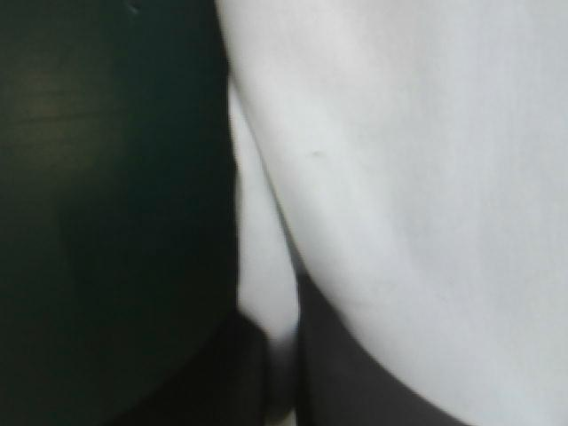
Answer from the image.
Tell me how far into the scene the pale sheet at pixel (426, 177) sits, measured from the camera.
4.2 inches
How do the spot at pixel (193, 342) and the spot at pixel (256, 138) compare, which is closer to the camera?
the spot at pixel (256, 138)
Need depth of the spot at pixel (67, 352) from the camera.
4.6 inches
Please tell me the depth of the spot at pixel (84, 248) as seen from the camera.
4.1 inches
